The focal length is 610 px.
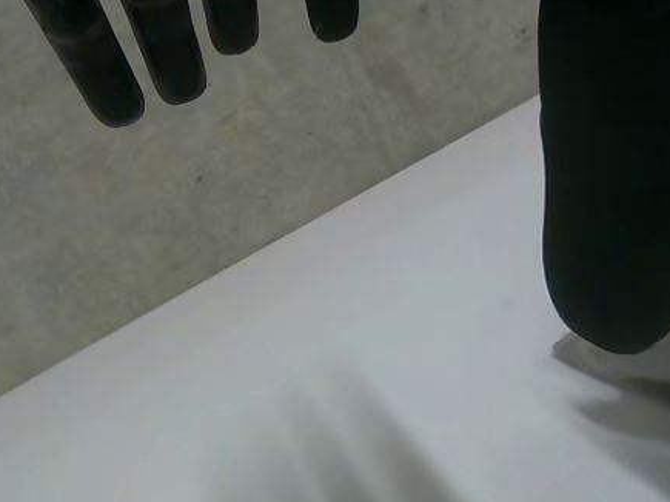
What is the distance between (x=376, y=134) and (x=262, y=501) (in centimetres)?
47.0

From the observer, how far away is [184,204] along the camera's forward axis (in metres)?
0.642

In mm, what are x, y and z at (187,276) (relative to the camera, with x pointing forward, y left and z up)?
(658, 160, -27)

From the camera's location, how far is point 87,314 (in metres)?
0.637

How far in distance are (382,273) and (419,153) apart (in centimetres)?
26.8

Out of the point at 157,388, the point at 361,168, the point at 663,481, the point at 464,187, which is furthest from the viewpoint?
the point at 361,168

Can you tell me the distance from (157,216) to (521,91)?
45.4 cm

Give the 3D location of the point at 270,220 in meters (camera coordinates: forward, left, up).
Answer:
(0.673, 0.072, 0.034)

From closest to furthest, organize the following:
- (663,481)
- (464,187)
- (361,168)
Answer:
(663,481) < (464,187) < (361,168)

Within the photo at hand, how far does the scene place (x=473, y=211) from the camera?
511mm

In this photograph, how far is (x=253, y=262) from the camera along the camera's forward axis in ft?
2.137

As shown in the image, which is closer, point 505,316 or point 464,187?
point 505,316

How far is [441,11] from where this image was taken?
679 millimetres

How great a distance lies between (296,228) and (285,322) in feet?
0.719

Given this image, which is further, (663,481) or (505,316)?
(505,316)

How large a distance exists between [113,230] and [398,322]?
360 millimetres

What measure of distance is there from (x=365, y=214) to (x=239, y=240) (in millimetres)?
144

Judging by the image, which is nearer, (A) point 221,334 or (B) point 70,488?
(B) point 70,488

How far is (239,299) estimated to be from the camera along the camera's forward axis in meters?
0.572

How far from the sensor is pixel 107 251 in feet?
2.066

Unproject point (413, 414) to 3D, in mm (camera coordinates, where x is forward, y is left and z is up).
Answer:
(311, -40, -83)

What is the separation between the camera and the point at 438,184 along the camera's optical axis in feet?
2.015

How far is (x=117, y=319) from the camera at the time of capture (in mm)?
646
